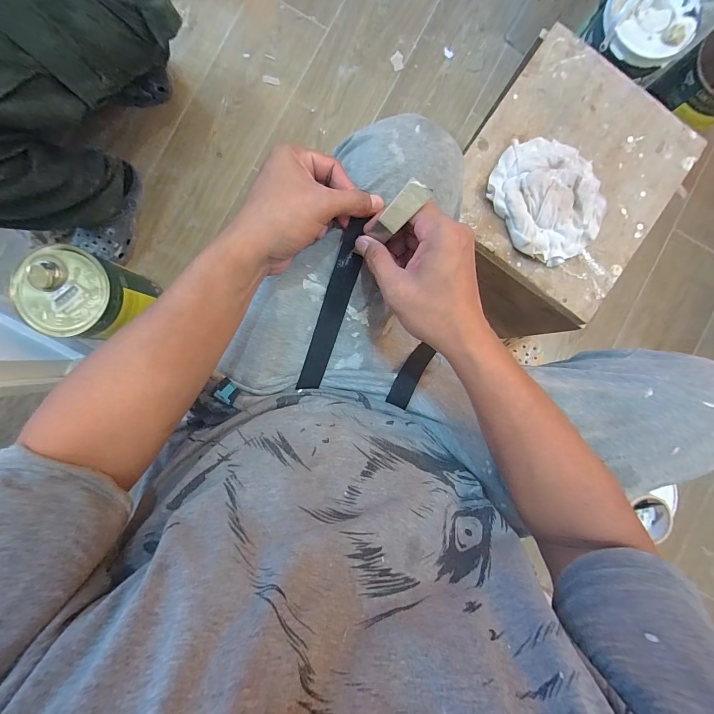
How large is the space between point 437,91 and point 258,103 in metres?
0.449

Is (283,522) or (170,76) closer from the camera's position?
(283,522)

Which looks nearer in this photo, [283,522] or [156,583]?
[156,583]

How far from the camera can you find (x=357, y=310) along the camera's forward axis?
1.099 feet

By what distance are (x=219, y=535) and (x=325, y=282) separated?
8.97 inches

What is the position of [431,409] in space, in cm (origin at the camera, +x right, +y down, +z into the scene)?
(8.6, 6.1, 37.0)

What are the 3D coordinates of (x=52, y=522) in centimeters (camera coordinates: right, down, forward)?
(-18.5, 10.1, 19.6)

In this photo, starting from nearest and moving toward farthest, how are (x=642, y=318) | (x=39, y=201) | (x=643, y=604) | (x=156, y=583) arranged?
1. (x=156, y=583)
2. (x=643, y=604)
3. (x=39, y=201)
4. (x=642, y=318)

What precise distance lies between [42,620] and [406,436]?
0.270 metres

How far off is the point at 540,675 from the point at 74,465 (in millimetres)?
320

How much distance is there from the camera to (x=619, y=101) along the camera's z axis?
0.498m

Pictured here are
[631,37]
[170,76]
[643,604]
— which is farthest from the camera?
[170,76]

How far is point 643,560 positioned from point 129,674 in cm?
33.3

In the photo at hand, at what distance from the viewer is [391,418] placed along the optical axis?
340 mm

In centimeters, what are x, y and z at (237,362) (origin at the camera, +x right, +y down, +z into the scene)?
(-12.7, 0.6, 34.3)

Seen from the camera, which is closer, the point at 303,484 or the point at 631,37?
the point at 303,484

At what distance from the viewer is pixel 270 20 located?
79.1cm

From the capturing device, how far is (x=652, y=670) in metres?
0.193

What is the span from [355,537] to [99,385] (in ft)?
0.694

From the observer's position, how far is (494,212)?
482mm

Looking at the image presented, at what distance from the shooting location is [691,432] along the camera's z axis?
0.308 m

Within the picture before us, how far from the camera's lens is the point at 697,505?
2.844 ft

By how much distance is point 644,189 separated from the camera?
0.502 metres
